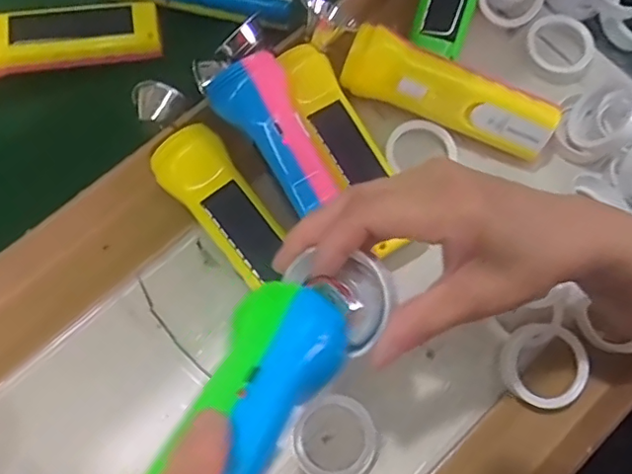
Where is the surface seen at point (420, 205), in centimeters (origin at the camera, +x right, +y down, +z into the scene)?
(4.2, -1.3, 23.1)

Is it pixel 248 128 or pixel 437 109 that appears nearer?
pixel 248 128

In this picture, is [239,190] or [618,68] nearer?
[239,190]

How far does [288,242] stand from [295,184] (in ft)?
0.328

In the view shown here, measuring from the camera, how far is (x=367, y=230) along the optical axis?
236 millimetres

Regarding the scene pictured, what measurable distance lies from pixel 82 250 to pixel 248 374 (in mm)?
243

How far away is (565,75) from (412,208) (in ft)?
0.939

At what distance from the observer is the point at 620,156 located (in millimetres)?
411

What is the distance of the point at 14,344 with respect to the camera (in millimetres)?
400

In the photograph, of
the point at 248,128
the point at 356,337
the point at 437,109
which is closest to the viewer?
the point at 356,337

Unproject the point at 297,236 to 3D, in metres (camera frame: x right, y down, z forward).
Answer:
(-0.008, 0.000, 0.264)

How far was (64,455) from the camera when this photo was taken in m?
0.369

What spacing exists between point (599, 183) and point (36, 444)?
1.413 feet

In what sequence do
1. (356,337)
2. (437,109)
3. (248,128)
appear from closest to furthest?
(356,337) → (248,128) → (437,109)

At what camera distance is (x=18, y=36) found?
0.433 metres

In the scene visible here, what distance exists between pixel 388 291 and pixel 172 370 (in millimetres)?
201

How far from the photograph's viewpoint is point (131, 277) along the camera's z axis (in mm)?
404

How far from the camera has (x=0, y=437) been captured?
368 mm

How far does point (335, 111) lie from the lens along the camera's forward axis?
40.0cm

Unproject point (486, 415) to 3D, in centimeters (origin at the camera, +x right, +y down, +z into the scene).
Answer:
(11.4, 11.9, 38.1)

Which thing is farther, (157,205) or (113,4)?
(113,4)

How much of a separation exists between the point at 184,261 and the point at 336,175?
0.125 m

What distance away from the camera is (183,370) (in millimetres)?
386
